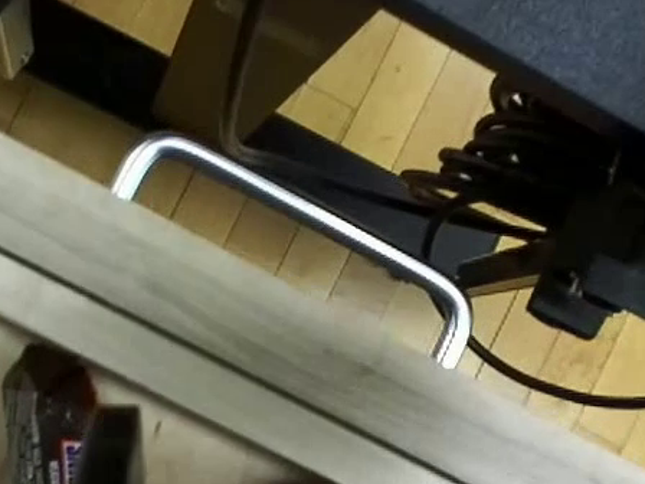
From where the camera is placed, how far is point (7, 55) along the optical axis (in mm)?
396

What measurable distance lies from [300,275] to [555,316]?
720 mm

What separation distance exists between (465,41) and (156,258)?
0.099m

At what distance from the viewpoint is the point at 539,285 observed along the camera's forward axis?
0.329m

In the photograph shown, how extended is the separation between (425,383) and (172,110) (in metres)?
0.684

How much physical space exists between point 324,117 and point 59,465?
0.803m

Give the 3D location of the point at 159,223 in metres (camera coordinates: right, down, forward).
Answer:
(-0.033, -0.004, 0.209)

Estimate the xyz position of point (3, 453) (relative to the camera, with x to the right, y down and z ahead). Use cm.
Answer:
(-9.5, 6.3, 30.2)

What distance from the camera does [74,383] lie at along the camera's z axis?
0.920ft

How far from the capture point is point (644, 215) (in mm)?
299

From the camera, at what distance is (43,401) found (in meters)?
0.274

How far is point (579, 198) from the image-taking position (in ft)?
1.105

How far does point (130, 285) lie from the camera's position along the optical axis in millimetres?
207

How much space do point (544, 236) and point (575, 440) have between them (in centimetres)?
15.5

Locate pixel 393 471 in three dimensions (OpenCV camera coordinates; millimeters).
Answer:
(16, 51, 234)

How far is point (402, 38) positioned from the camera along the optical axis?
108.2 centimetres

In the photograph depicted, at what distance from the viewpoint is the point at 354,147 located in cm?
106.1
